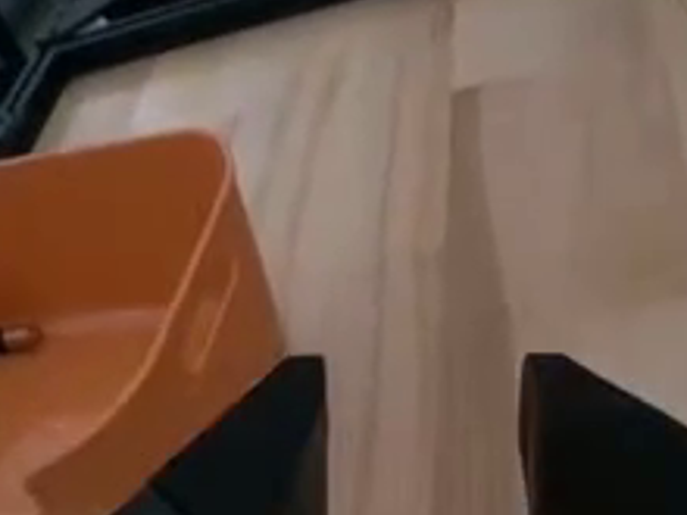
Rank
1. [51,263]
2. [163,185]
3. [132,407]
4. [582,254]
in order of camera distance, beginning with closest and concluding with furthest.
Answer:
1. [132,407]
2. [582,254]
3. [163,185]
4. [51,263]

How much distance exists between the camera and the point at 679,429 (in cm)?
8.8

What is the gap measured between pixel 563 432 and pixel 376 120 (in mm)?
384

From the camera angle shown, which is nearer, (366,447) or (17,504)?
(366,447)

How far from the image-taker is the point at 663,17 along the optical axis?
0.45 m

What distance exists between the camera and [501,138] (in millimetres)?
422

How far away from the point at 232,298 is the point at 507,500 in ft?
0.34

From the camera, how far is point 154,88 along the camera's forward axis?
570 mm

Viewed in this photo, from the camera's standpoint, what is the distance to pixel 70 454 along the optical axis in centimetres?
26.6

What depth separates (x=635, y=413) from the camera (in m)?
0.09

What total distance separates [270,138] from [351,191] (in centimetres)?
7.3

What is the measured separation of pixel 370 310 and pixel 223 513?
0.999 feet

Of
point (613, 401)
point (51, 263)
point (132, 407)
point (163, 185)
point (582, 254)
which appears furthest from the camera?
point (51, 263)

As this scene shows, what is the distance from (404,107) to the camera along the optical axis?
0.47m

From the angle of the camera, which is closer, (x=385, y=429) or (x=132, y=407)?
(x=132, y=407)

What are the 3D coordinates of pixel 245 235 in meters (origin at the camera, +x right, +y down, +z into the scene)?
(-0.033, -0.007, 0.335)

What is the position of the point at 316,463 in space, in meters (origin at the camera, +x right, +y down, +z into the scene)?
(-0.002, 0.018, 0.089)

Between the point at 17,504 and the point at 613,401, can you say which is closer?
the point at 613,401

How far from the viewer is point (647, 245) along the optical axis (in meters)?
0.35

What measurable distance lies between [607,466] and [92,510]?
228mm

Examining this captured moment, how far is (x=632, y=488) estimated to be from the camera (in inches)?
3.01

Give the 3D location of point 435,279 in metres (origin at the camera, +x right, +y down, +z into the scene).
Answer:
(0.034, 0.008, 0.374)

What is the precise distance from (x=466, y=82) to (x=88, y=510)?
26.8 centimetres
